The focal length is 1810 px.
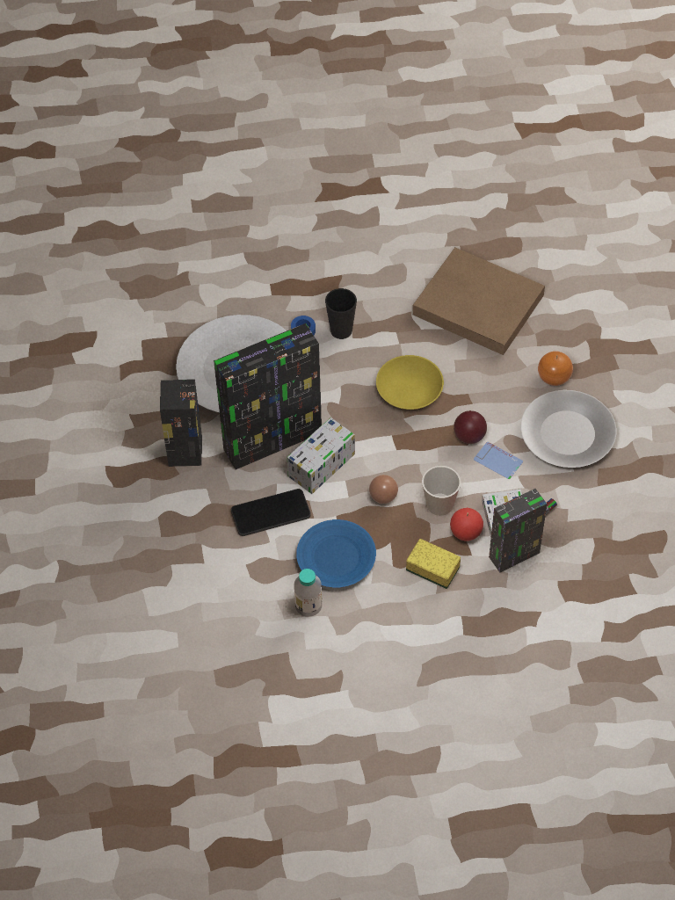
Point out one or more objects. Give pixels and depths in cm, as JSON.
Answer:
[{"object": "cup", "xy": [341, 312], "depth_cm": 372.7}, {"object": "ball", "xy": [470, 427], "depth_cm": 360.5}]

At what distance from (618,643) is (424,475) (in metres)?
0.49

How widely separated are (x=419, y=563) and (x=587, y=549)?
1.093 ft

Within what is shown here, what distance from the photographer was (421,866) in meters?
3.15

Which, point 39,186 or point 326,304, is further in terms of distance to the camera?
point 39,186

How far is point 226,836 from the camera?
3.18 meters

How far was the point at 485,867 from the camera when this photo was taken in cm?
314.2

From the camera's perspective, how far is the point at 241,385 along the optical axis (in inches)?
134.55

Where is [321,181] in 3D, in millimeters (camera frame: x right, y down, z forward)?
(-37, -603, 4073)

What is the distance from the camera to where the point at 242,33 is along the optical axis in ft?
14.28

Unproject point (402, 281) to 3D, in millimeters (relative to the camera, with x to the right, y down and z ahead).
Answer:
(139, -362, 3902)

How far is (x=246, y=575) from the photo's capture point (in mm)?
3486

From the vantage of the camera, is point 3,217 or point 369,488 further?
point 3,217

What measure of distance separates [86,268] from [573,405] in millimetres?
1095

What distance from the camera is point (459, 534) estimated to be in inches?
137.45

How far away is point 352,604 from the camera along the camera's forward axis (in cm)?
344.6

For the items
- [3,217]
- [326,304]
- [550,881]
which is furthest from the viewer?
[3,217]

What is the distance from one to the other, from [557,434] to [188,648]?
2.852 feet
